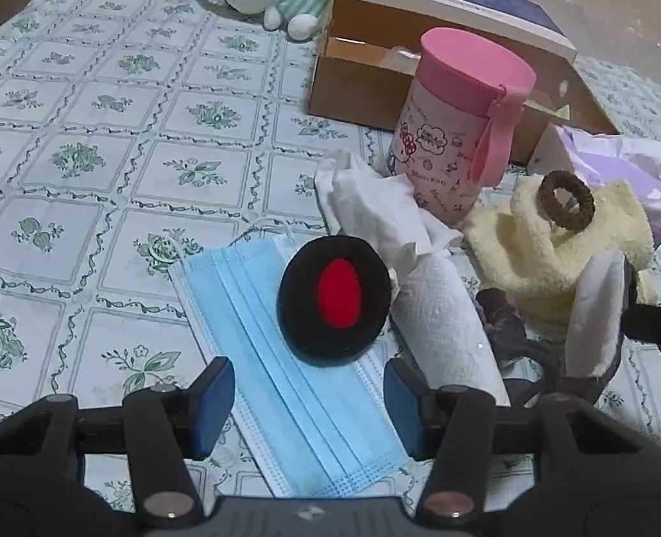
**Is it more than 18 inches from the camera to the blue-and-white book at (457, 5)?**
Yes

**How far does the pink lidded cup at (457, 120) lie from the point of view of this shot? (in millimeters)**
314 millimeters

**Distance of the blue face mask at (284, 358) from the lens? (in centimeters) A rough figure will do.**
27 centimeters

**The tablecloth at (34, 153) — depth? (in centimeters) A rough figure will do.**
34 centimeters

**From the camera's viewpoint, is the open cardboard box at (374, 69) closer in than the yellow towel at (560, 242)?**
No

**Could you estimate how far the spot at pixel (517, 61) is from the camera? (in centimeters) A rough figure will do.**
33 centimeters

